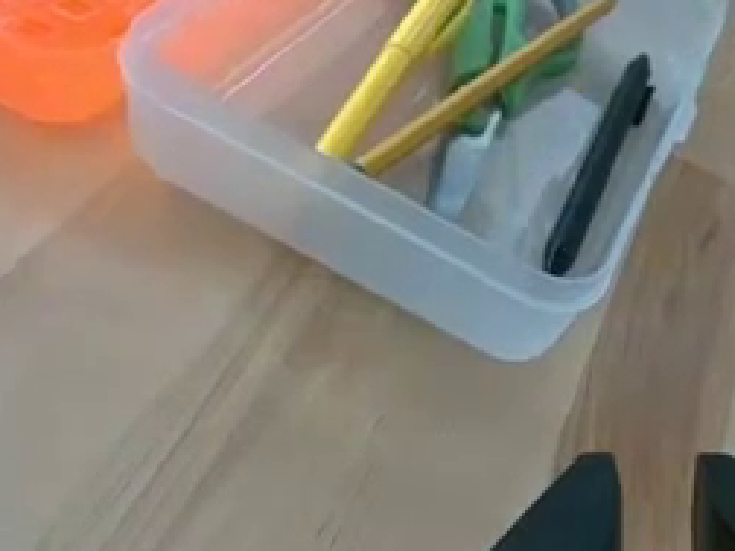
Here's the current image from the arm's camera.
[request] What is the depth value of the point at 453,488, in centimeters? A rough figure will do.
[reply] It's roughly 22 cm from the lens.
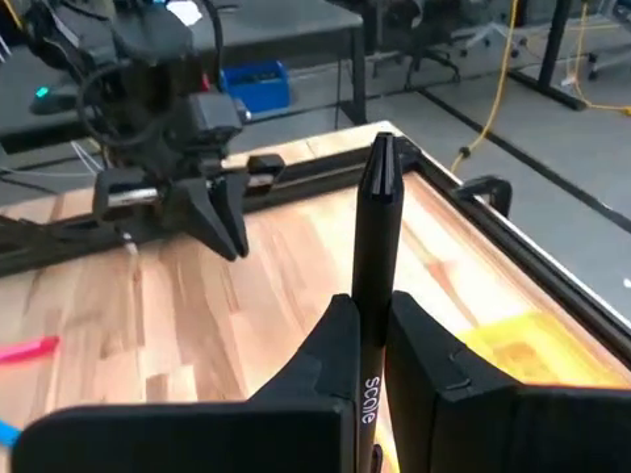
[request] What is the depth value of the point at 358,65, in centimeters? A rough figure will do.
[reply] It's roughly 258 cm from the lens.
